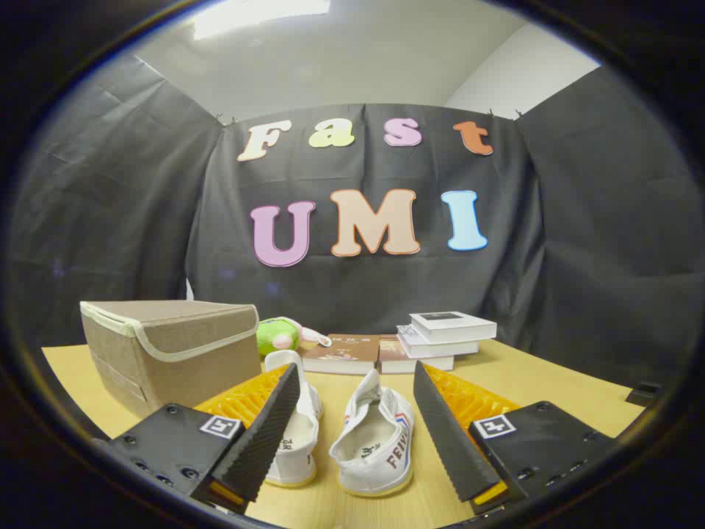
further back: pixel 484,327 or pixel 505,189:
pixel 505,189
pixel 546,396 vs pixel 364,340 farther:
pixel 364,340
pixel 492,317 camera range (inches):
33
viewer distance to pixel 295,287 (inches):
37
